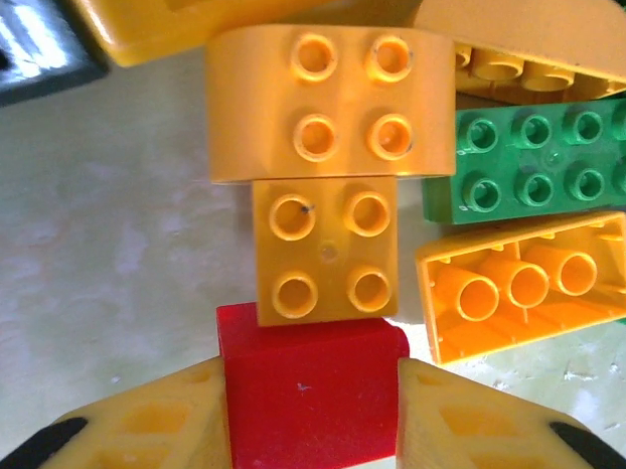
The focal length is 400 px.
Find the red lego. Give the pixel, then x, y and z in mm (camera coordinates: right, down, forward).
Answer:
[310,414], at (-1, 38, 83)

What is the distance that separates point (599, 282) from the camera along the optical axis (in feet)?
0.394

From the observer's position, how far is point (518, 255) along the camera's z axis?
0.115 meters

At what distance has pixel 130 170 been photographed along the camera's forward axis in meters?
0.114

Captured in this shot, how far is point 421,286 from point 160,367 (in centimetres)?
8.2

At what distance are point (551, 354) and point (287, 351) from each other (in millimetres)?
110

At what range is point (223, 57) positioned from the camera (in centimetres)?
8.4

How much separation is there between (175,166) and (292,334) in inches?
2.45

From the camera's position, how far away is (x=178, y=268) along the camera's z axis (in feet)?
0.388

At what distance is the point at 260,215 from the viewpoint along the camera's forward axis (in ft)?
0.277

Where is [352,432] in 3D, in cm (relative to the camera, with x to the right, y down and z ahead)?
(0.9, 4.2, 8.4)

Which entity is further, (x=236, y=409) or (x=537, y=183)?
(x=537, y=183)

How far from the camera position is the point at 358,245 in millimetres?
86

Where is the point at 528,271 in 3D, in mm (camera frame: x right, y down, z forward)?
(62, 11, 114)

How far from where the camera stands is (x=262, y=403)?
81 millimetres

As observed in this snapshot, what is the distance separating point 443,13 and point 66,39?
3.18 inches

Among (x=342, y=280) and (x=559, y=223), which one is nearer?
(x=342, y=280)

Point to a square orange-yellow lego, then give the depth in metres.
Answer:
[325, 258], 0.085 metres
